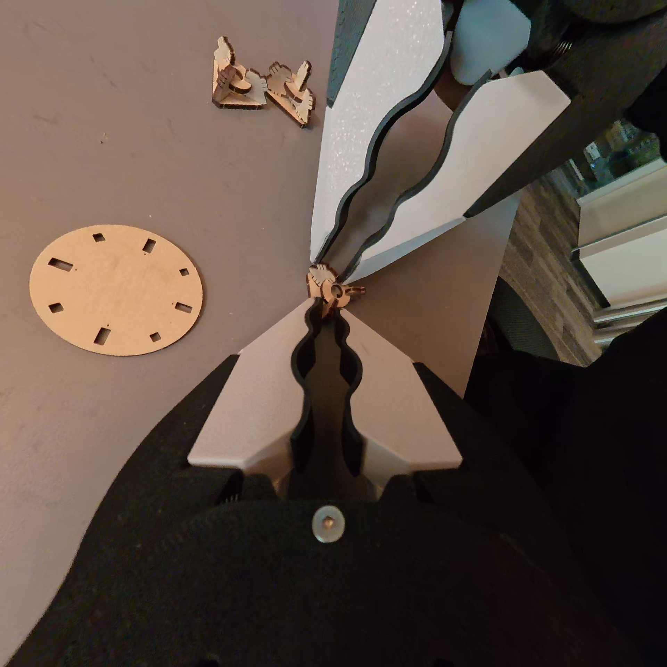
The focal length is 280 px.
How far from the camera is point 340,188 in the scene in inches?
4.50

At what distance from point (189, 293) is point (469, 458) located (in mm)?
118

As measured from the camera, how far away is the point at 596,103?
83 millimetres

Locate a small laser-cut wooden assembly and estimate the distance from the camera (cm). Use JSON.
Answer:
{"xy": [334, 290], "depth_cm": 15.0}

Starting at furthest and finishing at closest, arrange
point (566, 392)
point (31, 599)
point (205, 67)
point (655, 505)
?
point (566, 392)
point (205, 67)
point (655, 505)
point (31, 599)

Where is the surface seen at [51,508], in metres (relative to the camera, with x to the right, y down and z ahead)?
(-0.088, 0.055, 0.088)

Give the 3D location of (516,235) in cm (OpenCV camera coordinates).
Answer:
(132.7, -71.1, 202.7)

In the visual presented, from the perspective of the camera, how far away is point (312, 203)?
6.76 inches

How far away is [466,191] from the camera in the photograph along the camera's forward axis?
0.10 meters

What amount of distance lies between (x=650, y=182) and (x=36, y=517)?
407.5 centimetres

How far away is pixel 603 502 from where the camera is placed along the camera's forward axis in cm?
13.7

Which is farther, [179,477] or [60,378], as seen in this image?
[60,378]

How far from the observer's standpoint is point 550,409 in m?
0.19

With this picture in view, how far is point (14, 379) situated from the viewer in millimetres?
90

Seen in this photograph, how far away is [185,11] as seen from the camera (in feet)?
0.50

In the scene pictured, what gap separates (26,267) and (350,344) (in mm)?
116

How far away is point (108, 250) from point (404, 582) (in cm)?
13.7

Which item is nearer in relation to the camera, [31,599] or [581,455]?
[31,599]
